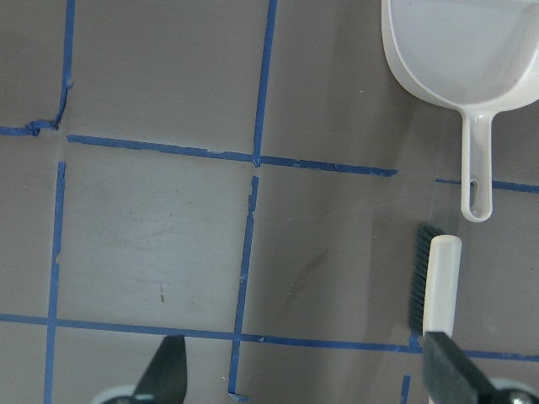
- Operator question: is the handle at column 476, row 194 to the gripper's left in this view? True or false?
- False.
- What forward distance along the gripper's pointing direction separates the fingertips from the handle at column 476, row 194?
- 28.7 cm forward.
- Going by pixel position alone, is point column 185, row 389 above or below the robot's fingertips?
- Below.
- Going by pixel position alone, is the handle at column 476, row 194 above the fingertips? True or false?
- True.
